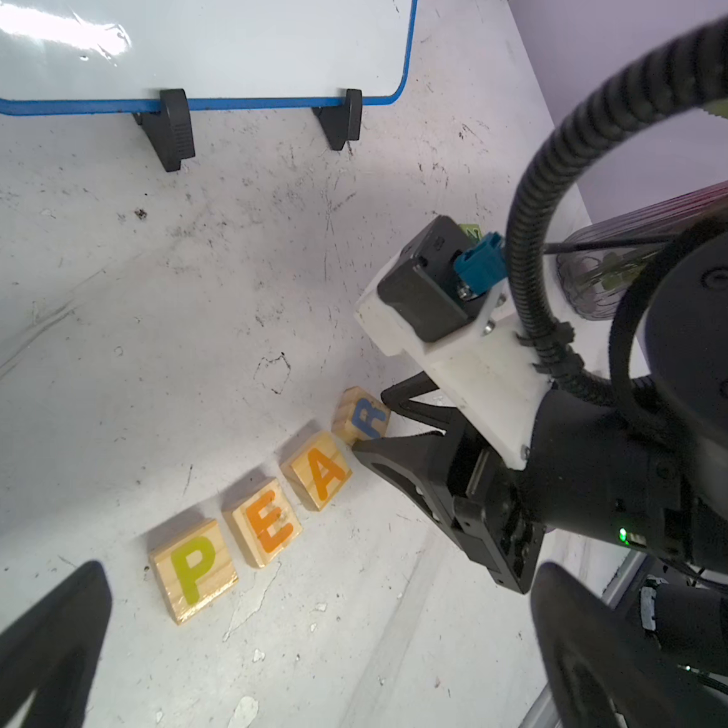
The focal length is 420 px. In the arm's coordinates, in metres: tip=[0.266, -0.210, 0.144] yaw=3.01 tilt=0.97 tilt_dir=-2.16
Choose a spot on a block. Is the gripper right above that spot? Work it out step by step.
Block: pixel (192, 562)
Where the gripper would land: (185, 555)
Gap right in the picture ≈ 0.003 m
Gap up in the picture ≈ -0.003 m
Picture right, in the arm's axes = (cos(yaw), sin(yaw)) = (cos(3.01), sin(3.01)) = (-0.991, 0.131)
Picture up, in the arm's axes = (-sin(yaw), cos(yaw)) = (-0.131, -0.991)
Move = gap right · picture right + gap up · picture up = 0.003 · (-0.991, 0.131) + (-0.003) · (-0.131, -0.991) = (-0.003, 0.003) m
New position = tip + move = (0.266, -0.210) + (-0.003, 0.003) = (0.263, -0.207) m
Length of the move = √((-0.003)² + 0.003²) = 0.004 m
Lined up (within 0.02 m)? 0.004 < 0.02, so yes
